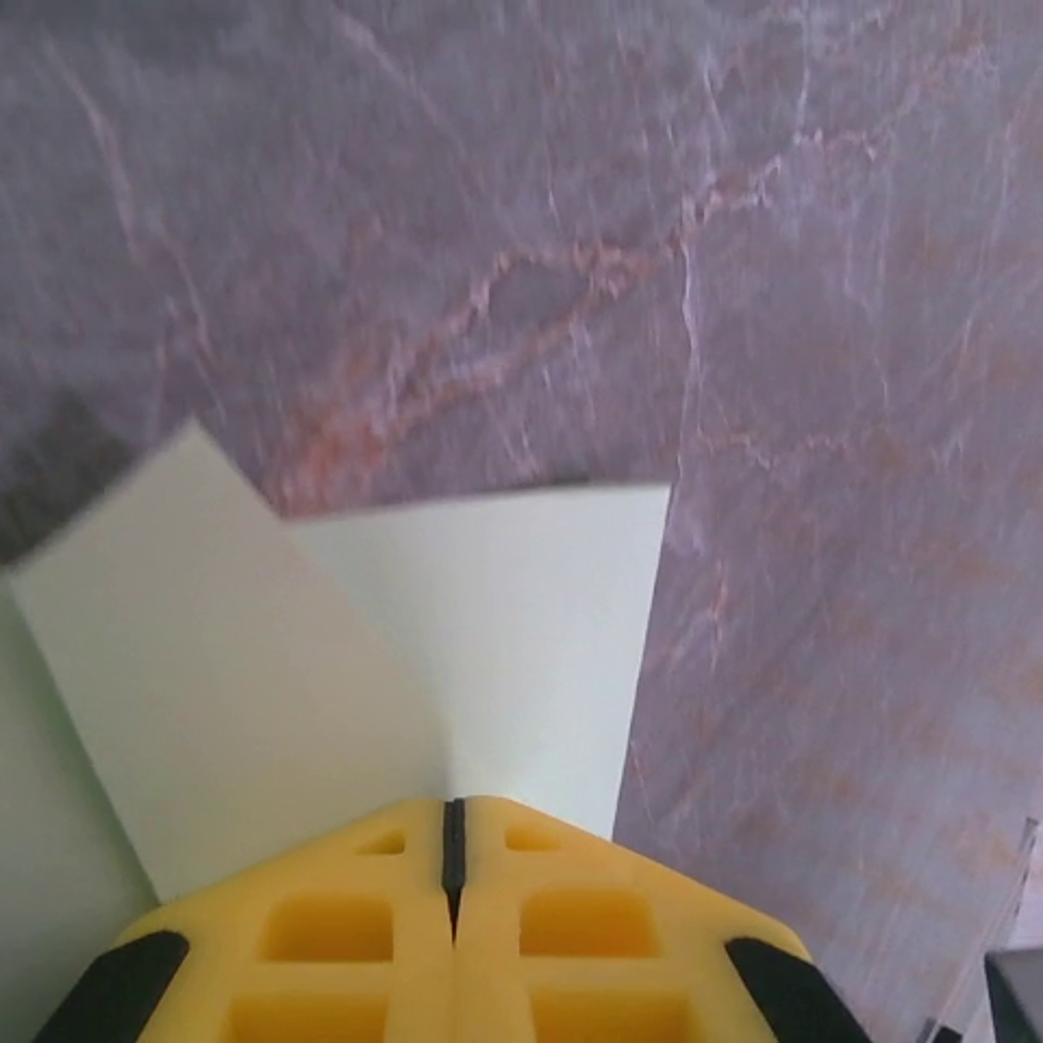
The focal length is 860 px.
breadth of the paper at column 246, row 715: 1.0 inches
